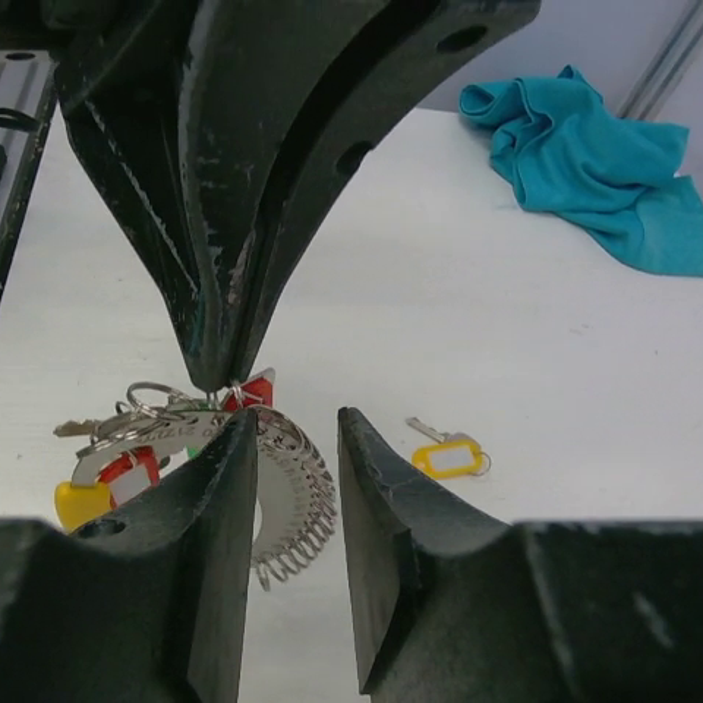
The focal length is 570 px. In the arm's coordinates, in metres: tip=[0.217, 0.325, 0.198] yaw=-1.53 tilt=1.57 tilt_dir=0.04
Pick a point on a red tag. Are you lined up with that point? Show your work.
Red tag: pixel (258, 387)
Spot straight below the gripper: (298, 417)
Gap right in the image ≈ -0.009 m
Gap up in the image ≈ 0.022 m
Image right, in the arm's axes = (cos(yaw), sin(yaw)) = (cos(-1.53), sin(-1.53)) = (0.041, -0.999)
Image up, in the arm's axes = (-sin(yaw), cos(yaw)) = (0.999, 0.041)
Move = gap right × image right + gap up × image up = -0.009 × (0.041, -0.999) + 0.022 × (0.999, 0.041) = (0.022, 0.010) m
Goal = tip + move = (0.217, 0.325) + (0.022, 0.010) = (0.239, 0.335) m
Length of the move = √(0.022² + 0.010²) = 0.024 m
Lined up (within 0.02 m)? 0.024 ≥ 0.02, so no
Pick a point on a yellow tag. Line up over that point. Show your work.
Yellow tag: pixel (460, 457)
Spot straight below the gripper: (298, 417)
Gap right in the image ≈ 0.141 m
Gap up in the image ≈ 0.100 m, ignoring height (the point only appears below the landing spot because of the viewpoint)
Image right, in the arm's axes = (cos(yaw), sin(yaw)) = (cos(-1.53), sin(-1.53)) = (0.041, -0.999)
Image up, in the arm's axes = (-sin(yaw), cos(yaw)) = (0.999, 0.041)
Move = gap right × image right + gap up × image up = 0.141 × (0.041, -0.999) + 0.100 × (0.999, 0.041) = (0.106, -0.137) m
Goal = tip + move = (0.217, 0.325) + (0.106, -0.137) = (0.323, 0.188) m
Length of the move = √(0.106² + (-0.137)²) = 0.173 m
Lined up before the move (within 0.02 m)? 0.173 ≥ 0.02, so no
